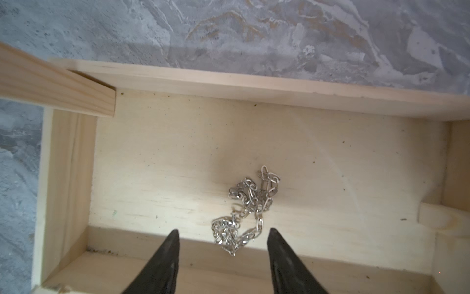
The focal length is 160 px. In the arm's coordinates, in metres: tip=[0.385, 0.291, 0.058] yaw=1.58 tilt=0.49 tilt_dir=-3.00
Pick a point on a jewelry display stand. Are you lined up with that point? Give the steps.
Jewelry display stand: pixel (229, 81)
Where the gripper would land: (230, 210)
Error right in the image ≈ 0.001 m
Error up in the image ≈ 0.089 m
Image right, in the arm's axes = (cos(yaw), sin(yaw)) = (cos(1.58), sin(1.58)) = (-0.009, 1.000)
Image up, in the arm's axes = (-sin(yaw), cos(yaw)) = (-1.000, -0.009)
Move = error right · image right + error up · image up = 0.001 · (-0.009, 1.000) + 0.089 · (-1.000, -0.009) = (-0.089, 0.000) m
Goal = tip + move = (0.385, 0.291) + (-0.089, 0.000) = (0.296, 0.291) m
Length of the move = √((-0.089)² + 0.000²) = 0.089 m
Lined up (within 0.02 m)? 0.089 ≥ 0.02, so no
